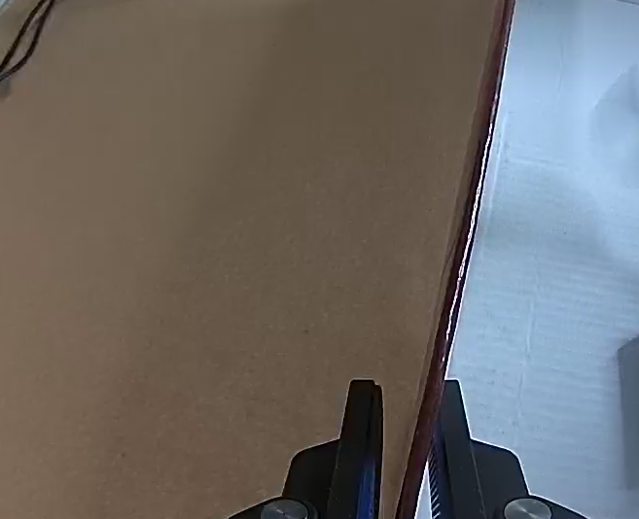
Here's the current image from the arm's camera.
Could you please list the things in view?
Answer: A large flat brown panel with a dark reddish edge, a black gripper, a dark cord, a pale surface and a grey object at the right edge.
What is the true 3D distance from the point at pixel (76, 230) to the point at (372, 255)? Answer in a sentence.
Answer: The distance of the point at pixel (76, 230) from the point at (372, 255) is about 137 mm.
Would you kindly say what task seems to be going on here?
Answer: Gripping the edge of a flat panel, it seems.
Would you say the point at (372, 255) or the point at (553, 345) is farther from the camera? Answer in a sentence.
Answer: Ranking the point at (372, 255) and the point at (553, 345) by depth, the farther comes out as the point at (372, 255).
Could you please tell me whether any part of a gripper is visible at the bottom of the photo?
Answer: Yes, it is.
